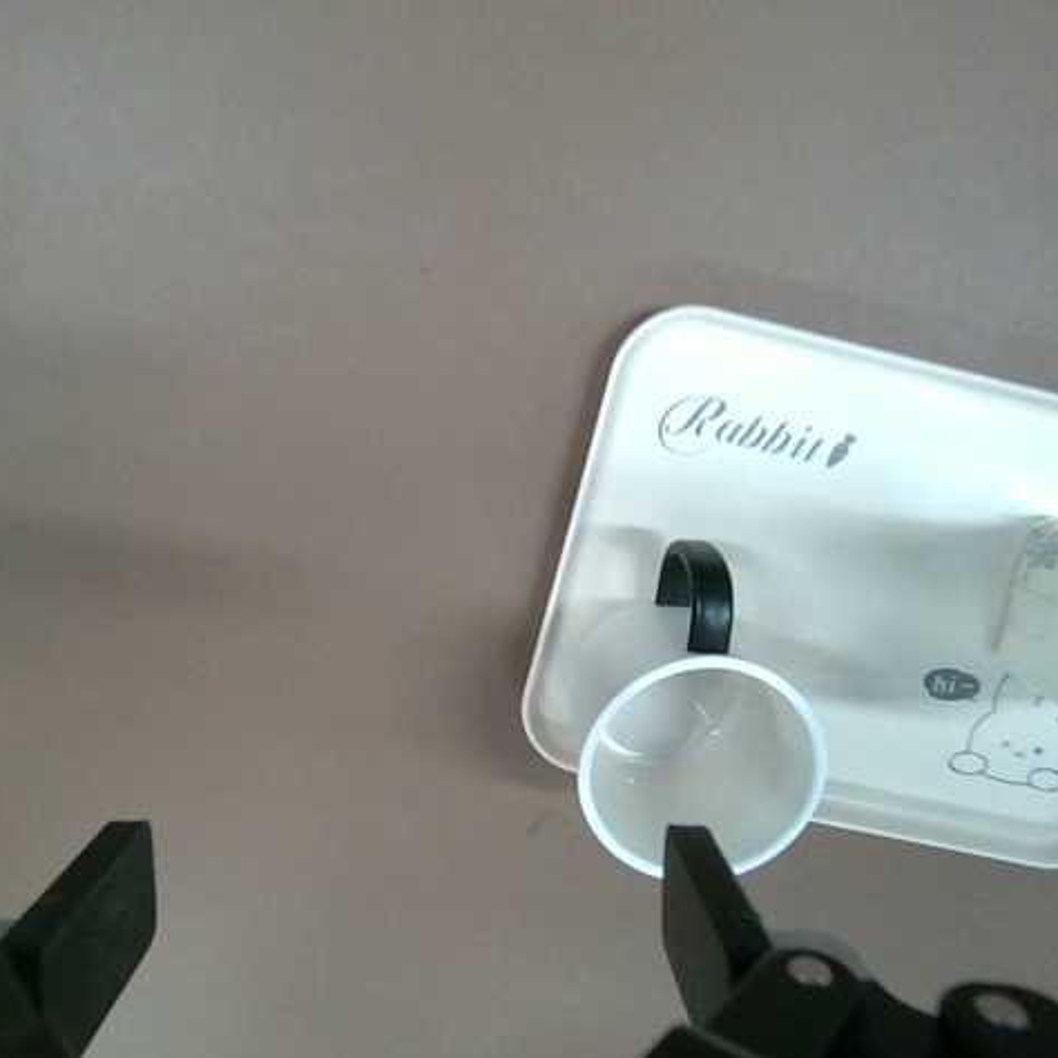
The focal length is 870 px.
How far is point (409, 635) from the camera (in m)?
0.409
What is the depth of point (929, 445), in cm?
38.4
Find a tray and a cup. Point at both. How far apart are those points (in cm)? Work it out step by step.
Tray: at (869, 489), depth ≈ 38.9 cm
Cup: at (701, 737), depth ≈ 41.7 cm
Gap across the image ≈ 13.6 cm
Depth gap = 41.7 − 38.9 = 2.8 cm
Straight-line distance = √(gap across the image² + depth gap²) = √(13.6² + 2.8²) = 13.9 cm
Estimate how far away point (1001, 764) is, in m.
0.426
